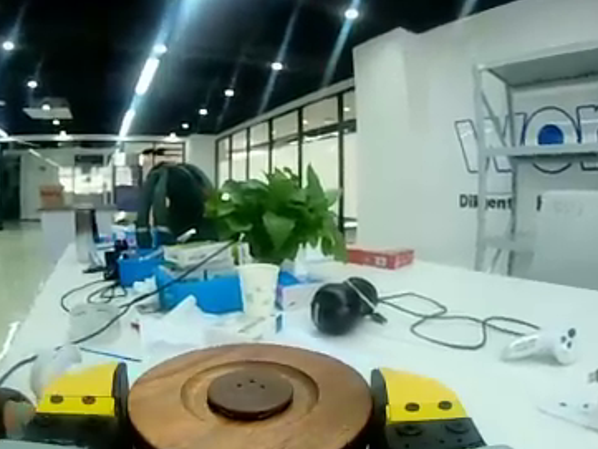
At what distance from the camera does pixel (340, 135) appear (centimeters)?

447cm

Say the depth of pixel (408, 33). Report lengths in centimeters.

283cm

What's the depth to pixel (191, 403) (centimeters)?

9cm

From the camera, how far is pixel (197, 267) (centimeters)?

65cm

Identify whichever of pixel (194, 55) and pixel (429, 33) lies farther from the camera.

pixel (194, 55)

Please determine how far apart pixel (197, 267) and pixel (340, 135) are. Report lengths in centimeters.

408cm

